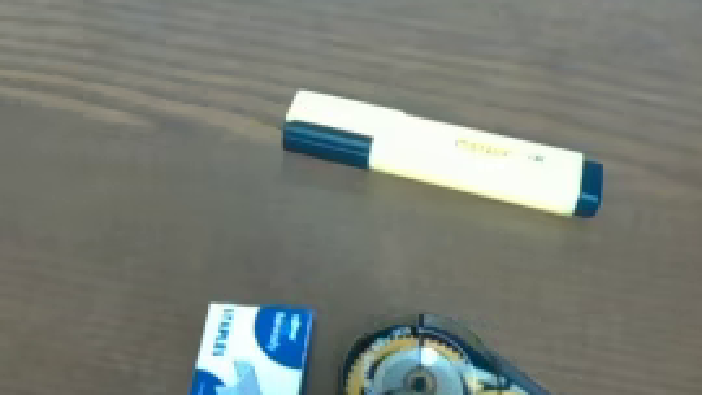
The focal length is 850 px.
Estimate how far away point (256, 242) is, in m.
0.29
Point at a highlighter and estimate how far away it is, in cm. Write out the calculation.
Location: (521, 172)
Edge pixels: (286, 117), (602, 191)
Apparent size = √((602 − 286)² + (191 − 117)²) = 325 px
True size ≈ 11.7 cm
Distance from the camera = focal length × true size ÷ apparent size = 850 × 11.7 ÷ 325 = 30.6 cm
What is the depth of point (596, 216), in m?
0.30
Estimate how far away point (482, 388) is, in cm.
23.9
